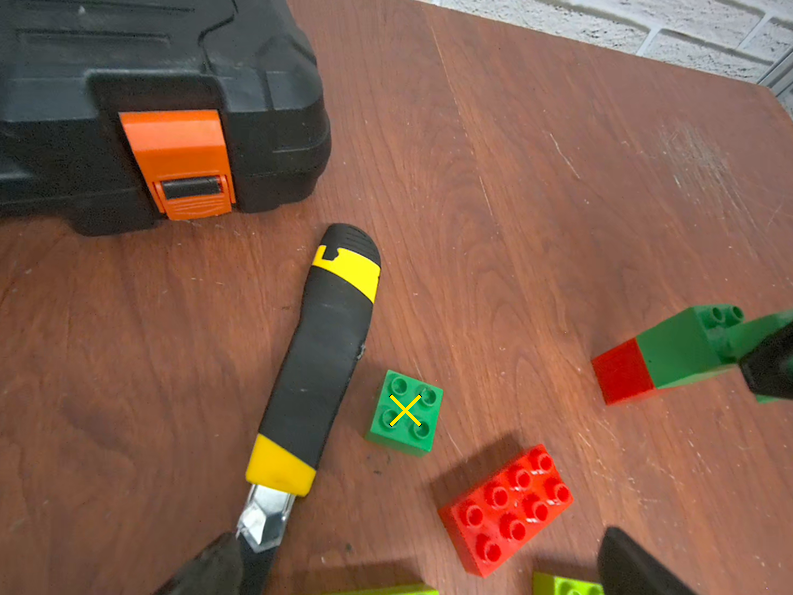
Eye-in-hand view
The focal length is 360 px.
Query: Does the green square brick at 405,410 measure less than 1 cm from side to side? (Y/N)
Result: N
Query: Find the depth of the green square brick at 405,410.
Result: Around 18.2 cm.
